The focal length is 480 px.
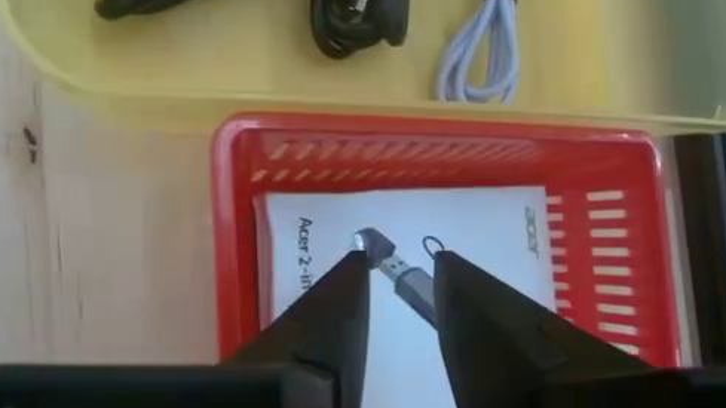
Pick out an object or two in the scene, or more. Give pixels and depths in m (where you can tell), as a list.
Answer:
- red basket (437, 152): 0.139 m
- small plug (392, 269)

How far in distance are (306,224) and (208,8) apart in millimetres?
83

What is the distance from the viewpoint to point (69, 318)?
0.139m

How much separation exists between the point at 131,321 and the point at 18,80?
0.078 m

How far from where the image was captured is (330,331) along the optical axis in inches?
2.71

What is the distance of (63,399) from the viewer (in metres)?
0.036

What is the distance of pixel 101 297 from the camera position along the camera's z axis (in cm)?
14.3

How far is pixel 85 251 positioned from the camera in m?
0.142

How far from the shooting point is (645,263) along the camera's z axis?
168 mm

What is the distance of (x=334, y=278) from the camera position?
9.0 cm

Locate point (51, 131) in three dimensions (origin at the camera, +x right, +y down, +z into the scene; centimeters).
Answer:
(-9.2, -2.2, 14.0)

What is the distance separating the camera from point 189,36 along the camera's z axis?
6.19 inches

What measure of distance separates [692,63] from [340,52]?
0.522 feet

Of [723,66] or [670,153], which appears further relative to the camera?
[670,153]

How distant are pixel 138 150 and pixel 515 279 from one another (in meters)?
0.138

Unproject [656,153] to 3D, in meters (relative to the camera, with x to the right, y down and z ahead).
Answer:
(0.099, -0.017, 0.163)

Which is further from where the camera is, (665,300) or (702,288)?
(702,288)

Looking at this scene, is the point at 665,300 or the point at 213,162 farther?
the point at 665,300
